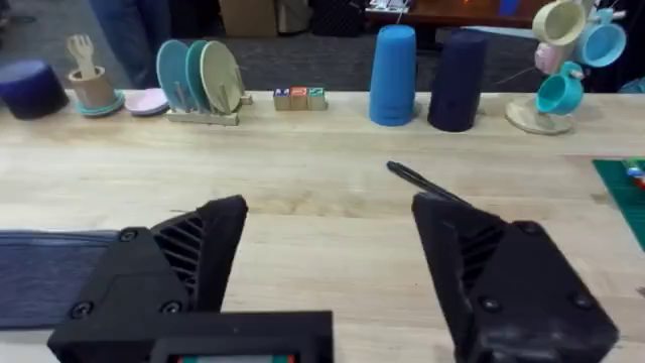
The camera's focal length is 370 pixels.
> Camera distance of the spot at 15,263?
about 0.337 metres
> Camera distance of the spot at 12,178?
about 0.542 metres
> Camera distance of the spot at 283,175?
about 0.522 metres
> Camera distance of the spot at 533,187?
about 0.486 metres
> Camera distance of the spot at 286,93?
about 0.640 metres
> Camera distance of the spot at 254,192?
about 0.500 metres
